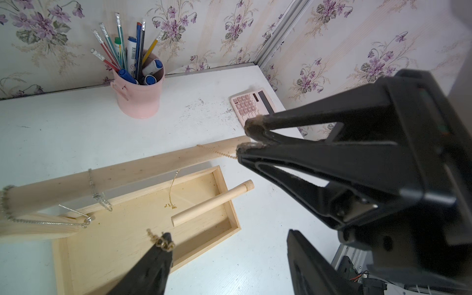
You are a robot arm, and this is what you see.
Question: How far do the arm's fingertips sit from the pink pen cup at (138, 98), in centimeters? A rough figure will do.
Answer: 34

